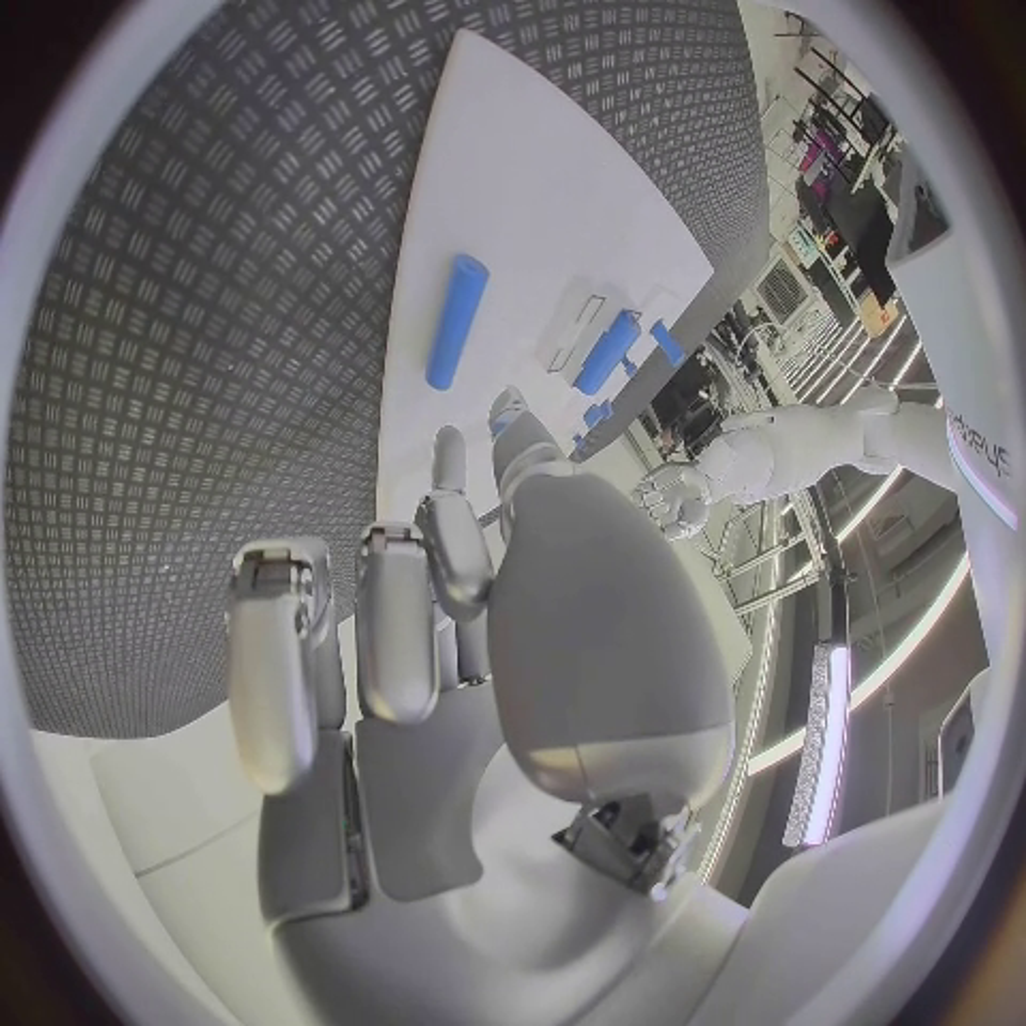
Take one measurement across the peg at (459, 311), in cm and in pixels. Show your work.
Actual span ≈ 5.0 cm
Edges: (440, 390), (473, 258)
Apparent span = √((473 − 440)² + (390 − 258)²) = 136 px
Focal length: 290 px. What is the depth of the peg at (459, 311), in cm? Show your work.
Distance from the camera = focal length × actual span / apparent span = 290 × 5.0 / 136 = 10.7 cm
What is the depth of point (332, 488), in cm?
15.9
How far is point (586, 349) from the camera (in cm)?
20.7
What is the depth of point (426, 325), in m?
0.12
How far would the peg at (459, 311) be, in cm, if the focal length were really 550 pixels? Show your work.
Distance from the camera = focal length × actual span / apparent span = 550 × 5.0 / 136 = 20.2 cm
